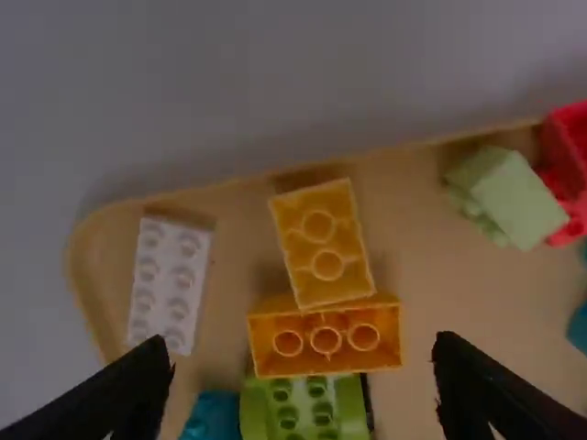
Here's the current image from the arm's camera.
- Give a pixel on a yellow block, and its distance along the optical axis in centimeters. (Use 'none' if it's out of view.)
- (x=323, y=247), 14.1 cm
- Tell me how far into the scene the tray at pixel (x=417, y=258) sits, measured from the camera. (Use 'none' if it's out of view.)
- The camera sees the tray at pixel (x=417, y=258) at a depth of 16.6 cm.
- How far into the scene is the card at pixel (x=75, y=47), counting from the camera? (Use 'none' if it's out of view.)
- none
